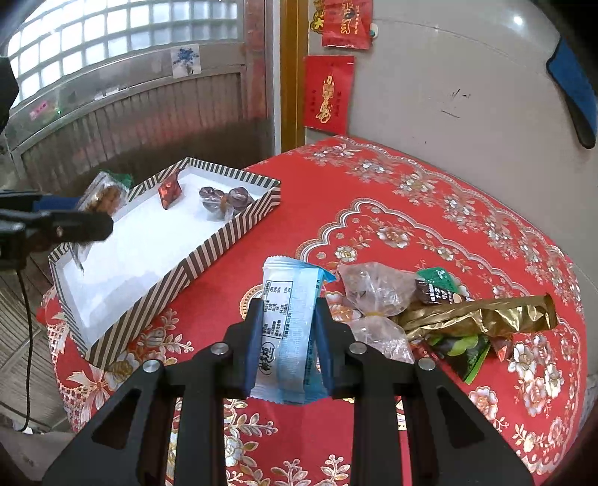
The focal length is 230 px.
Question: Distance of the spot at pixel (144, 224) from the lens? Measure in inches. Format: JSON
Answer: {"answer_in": 12.2}

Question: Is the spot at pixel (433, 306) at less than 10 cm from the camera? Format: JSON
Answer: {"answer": false}

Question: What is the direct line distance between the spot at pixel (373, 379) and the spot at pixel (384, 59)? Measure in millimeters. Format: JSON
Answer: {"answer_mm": 687}

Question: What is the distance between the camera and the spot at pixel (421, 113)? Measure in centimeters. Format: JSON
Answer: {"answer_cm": 45.0}

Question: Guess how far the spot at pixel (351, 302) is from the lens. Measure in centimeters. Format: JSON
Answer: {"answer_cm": 21.2}

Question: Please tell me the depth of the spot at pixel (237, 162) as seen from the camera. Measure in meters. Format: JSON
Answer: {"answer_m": 0.685}

